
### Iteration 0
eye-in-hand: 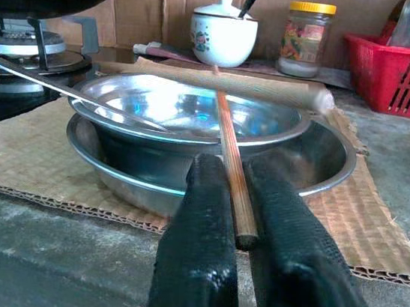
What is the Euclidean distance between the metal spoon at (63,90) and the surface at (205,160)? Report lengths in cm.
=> 9.8
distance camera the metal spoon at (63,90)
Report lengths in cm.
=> 15.4
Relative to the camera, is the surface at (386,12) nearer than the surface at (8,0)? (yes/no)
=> no
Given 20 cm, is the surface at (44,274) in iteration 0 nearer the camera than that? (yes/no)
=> yes

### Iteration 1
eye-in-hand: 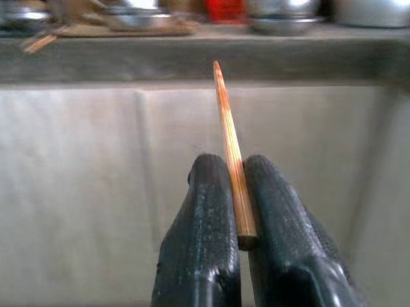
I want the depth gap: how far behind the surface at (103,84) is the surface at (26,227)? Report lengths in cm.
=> 20.1

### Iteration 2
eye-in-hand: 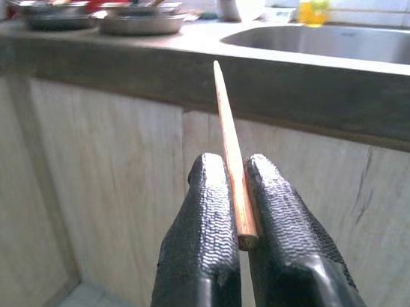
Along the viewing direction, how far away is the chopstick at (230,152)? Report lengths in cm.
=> 10.6

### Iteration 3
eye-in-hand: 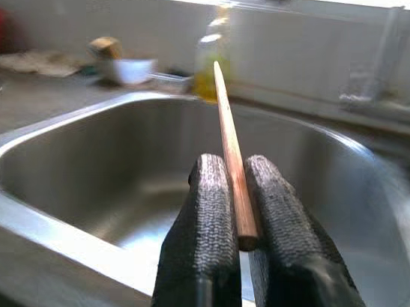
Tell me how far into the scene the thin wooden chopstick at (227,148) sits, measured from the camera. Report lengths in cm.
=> 11.9
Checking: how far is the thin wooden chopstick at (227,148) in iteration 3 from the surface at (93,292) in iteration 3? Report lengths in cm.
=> 13.4
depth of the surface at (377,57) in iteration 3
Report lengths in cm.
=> 53.0
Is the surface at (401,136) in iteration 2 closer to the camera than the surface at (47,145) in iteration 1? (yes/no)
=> yes
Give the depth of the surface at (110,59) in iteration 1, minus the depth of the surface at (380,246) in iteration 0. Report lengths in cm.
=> 41.2
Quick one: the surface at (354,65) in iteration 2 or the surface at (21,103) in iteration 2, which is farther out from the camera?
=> surface at (21,103) in iteration 2
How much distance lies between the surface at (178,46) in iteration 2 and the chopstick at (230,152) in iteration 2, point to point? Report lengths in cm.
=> 37.3
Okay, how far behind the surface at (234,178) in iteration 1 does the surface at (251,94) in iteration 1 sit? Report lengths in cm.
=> 49.0
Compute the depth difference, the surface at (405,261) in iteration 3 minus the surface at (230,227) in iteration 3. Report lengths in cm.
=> 20.9
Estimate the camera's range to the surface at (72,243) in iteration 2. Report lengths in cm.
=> 89.8
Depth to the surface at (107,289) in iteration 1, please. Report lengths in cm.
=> 89.6
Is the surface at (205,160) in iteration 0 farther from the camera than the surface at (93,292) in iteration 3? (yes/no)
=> no
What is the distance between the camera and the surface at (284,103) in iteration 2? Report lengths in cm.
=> 38.3
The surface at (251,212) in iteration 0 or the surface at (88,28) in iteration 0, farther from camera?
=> surface at (88,28) in iteration 0
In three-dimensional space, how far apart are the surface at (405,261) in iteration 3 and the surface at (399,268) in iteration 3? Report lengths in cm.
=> 0.9
